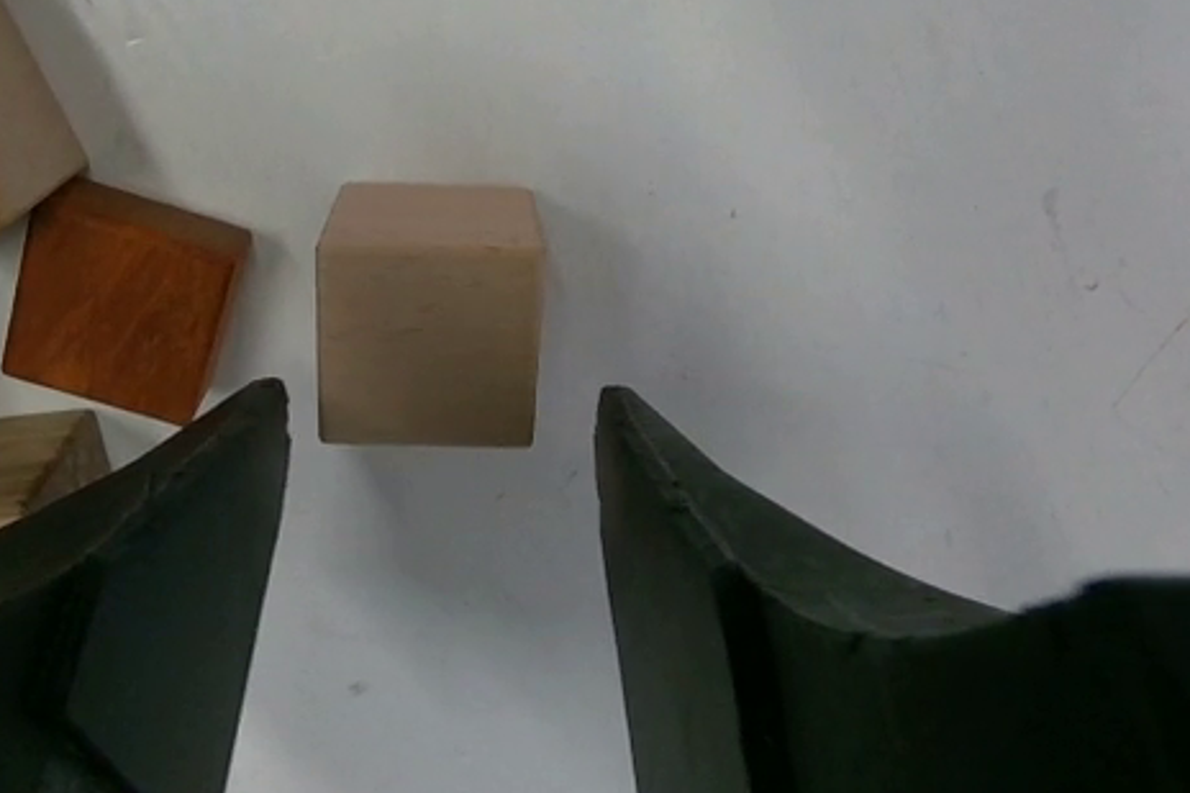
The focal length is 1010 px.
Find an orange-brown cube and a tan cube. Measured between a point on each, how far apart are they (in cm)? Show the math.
Orange-brown cube: at (126, 301), depth: about 14.8 cm
Tan cube: at (432, 311), depth: about 12.8 cm
Offset across the image: about 4.6 cm
Depth offset = 14.8 - 12.8 = 2.0 cm
Straight-line distance = sqrt(offset across the image^2 + depth offset^2) = sqrt(4.6^2 + 2.0^2) = 5.0 cm
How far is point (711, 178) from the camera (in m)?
0.156
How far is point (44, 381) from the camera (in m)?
0.152
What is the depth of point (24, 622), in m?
0.065
